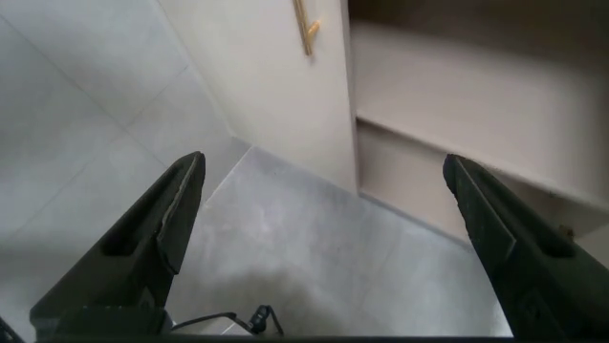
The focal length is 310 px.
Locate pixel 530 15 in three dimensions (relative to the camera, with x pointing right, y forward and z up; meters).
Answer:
(0.412, 0.568, 0.285)

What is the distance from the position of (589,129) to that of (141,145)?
84.0 centimetres

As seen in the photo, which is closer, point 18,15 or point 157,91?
point 18,15

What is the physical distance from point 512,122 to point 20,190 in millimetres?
848

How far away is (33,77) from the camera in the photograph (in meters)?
0.515

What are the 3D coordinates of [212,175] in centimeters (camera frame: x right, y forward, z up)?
(-28.7, 98.1, -1.2)

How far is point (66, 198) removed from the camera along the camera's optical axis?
2.102 feet

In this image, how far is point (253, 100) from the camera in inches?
27.40

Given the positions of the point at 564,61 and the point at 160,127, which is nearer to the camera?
the point at 564,61

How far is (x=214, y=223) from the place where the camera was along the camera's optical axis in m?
0.978

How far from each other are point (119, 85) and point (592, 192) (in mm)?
808

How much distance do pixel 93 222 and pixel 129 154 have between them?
6.95 inches

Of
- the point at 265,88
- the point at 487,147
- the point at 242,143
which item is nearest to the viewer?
the point at 487,147

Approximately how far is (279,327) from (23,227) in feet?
1.920

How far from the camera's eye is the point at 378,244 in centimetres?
85.7

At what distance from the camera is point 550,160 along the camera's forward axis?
43.5cm

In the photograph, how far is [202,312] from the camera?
85.3 centimetres

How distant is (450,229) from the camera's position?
0.690m

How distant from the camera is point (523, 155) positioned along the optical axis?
0.446m

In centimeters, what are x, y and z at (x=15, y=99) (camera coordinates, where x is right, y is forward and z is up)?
(-47.1, 50.6, 11.7)

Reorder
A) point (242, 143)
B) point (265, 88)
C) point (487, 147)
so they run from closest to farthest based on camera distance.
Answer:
point (487, 147) → point (265, 88) → point (242, 143)

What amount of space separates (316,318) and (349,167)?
39.8 cm
